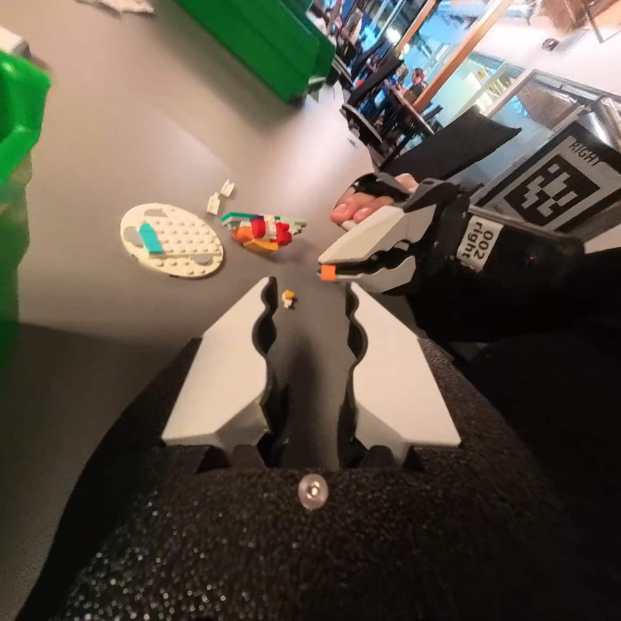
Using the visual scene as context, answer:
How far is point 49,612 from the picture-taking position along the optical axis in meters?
0.04

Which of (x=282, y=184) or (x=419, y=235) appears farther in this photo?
(x=282, y=184)

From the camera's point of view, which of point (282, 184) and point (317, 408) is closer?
point (317, 408)

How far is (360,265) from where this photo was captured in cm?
17.1

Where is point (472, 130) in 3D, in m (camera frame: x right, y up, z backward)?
(0.579, 0.644, -0.932)

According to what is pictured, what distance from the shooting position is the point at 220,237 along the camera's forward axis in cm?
21.3

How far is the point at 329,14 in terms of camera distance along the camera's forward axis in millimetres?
3415

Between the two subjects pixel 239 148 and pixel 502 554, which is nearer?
pixel 502 554

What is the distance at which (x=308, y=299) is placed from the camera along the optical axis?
0.776ft

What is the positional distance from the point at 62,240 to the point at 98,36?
273mm

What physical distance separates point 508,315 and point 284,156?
0.36m

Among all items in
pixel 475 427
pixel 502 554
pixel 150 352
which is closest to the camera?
pixel 502 554

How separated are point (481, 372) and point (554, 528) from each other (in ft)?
0.84

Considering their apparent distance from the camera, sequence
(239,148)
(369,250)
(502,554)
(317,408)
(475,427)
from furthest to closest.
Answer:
(239,148) > (317,408) > (369,250) > (475,427) > (502,554)

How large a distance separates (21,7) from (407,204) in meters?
0.35

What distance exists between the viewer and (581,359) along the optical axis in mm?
221

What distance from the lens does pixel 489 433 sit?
0.210ft

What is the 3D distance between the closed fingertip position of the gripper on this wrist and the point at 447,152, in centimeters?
108.2

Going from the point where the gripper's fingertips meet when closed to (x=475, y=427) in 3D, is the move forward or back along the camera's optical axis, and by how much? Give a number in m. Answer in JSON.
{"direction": "back", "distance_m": 0.087}

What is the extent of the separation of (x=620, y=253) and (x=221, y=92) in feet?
1.63

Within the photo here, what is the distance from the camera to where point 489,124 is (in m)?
0.88

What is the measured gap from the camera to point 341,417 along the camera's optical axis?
0.19 m

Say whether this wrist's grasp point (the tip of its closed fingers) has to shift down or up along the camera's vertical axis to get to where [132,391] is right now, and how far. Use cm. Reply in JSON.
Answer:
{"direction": "down", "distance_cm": 5.4}

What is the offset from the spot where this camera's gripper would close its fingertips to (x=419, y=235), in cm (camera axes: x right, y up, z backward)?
(8.0, 4.0, -4.1)

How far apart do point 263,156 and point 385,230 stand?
246 mm

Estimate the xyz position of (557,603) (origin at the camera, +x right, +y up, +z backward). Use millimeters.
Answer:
(37, -44, -39)

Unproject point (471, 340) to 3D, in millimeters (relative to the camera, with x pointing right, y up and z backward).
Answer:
(223, -41, -360)
